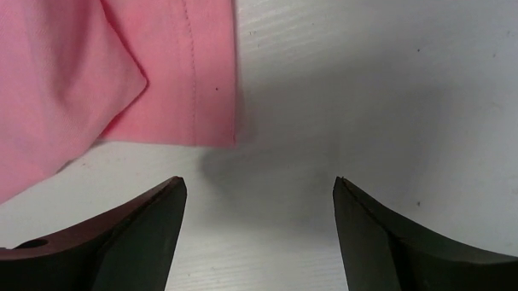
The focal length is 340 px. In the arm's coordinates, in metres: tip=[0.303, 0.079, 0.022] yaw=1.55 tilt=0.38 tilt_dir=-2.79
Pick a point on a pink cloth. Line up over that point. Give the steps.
Pink cloth: pixel (114, 24)
Spot straight below the gripper: (263, 172)
Offset right in the image ≈ -0.056 m
Offset up in the image ≈ 0.066 m
Image right, in the arm's axes = (cos(yaw), sin(yaw)) = (cos(1.55), sin(1.55)) = (0.021, 1.000)
Image up, in the arm's axes = (-sin(yaw), cos(yaw)) = (-1.000, 0.021)
Move = offset right · image right + offset up · image up = -0.056 · (0.021, 1.000) + 0.066 · (-1.000, 0.021) = (-0.067, -0.055) m
Goal = tip + move = (0.303, 0.079) + (-0.067, -0.055) = (0.236, 0.024) m
Length of the move = √((-0.067)² + (-0.055)²) = 0.087 m
Lined up already (within 0.02 m)? 0.087 ≥ 0.02, so no
